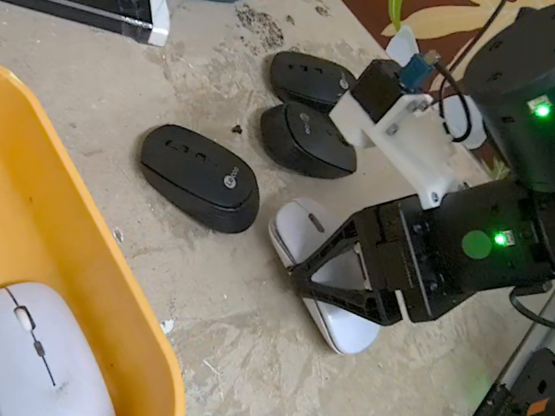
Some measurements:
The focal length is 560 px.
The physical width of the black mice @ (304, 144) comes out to 0.056 m.
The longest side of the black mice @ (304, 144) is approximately 0.092 m.
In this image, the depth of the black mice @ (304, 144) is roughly 0.465 m.
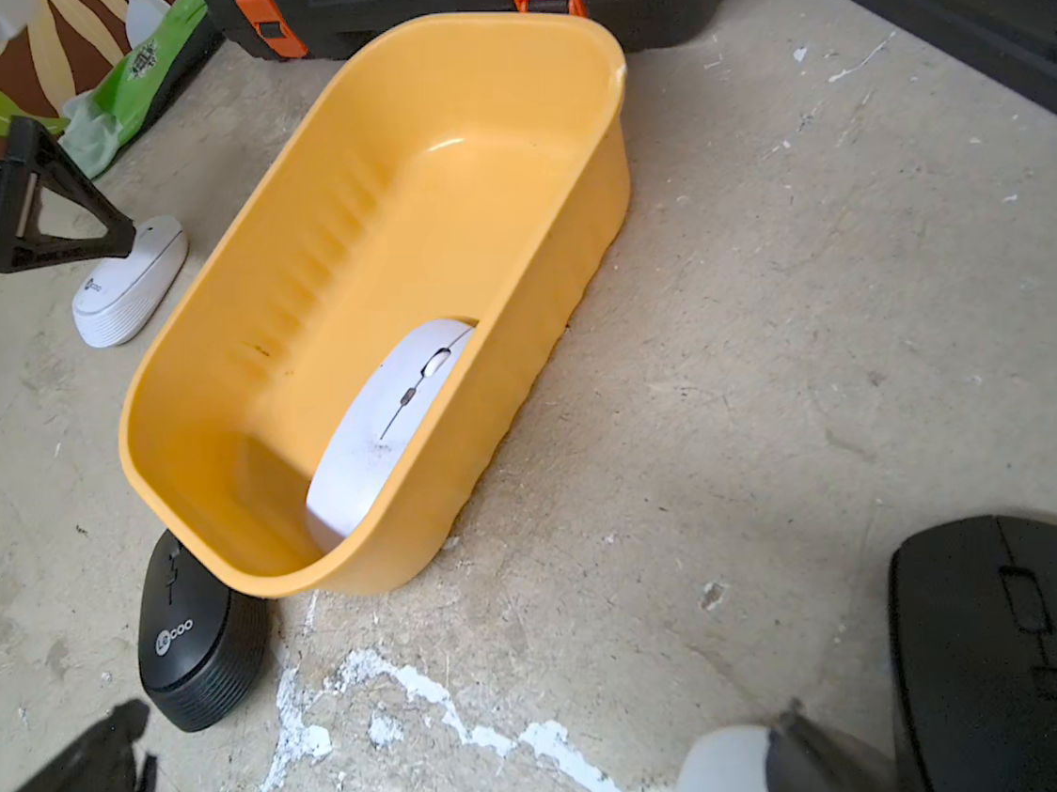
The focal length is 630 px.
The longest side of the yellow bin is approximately 0.252 m.
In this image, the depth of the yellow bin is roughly 0.349 m.
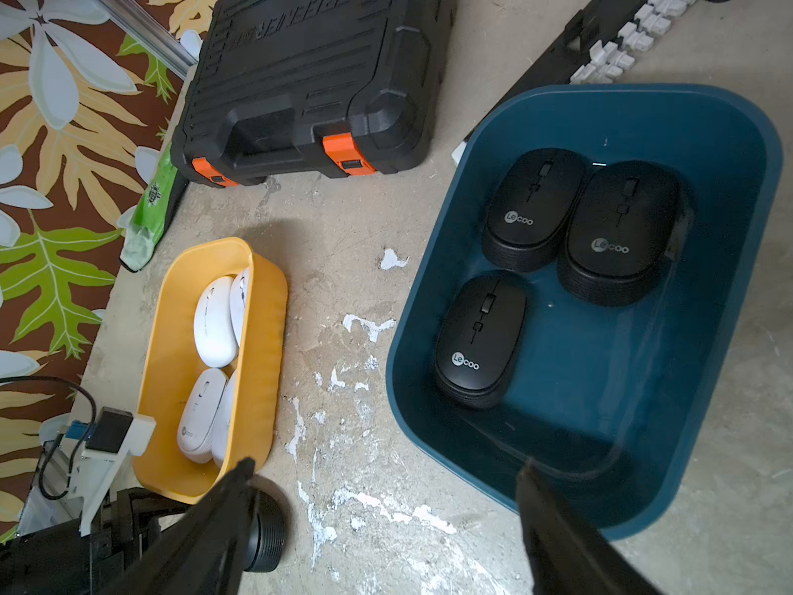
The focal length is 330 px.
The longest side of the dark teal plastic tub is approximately 0.244 m.
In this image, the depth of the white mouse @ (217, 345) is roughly 0.389 m.
